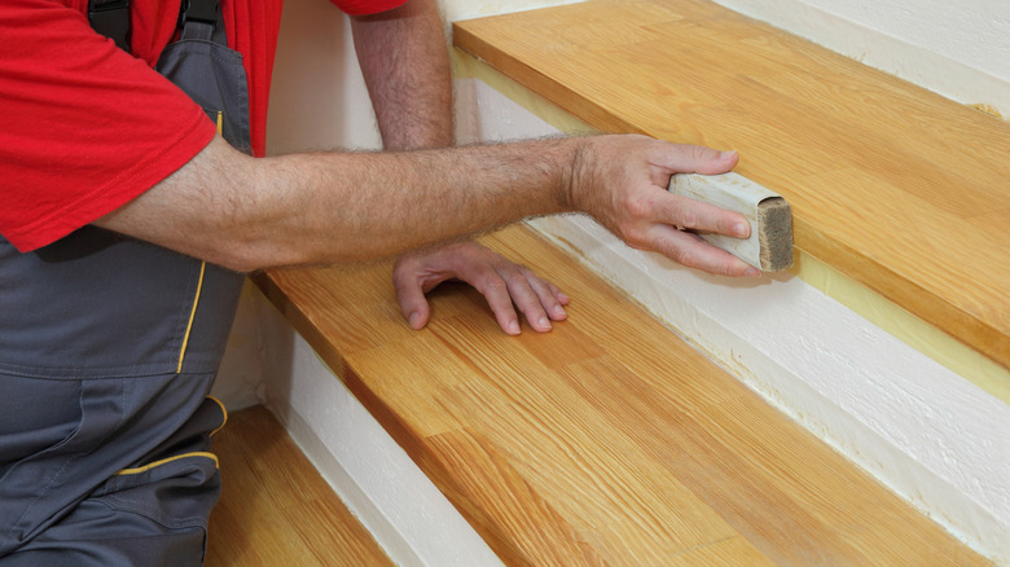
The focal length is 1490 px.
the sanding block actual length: 10 cm.
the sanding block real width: 5 cm.
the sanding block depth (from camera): 105 cm.
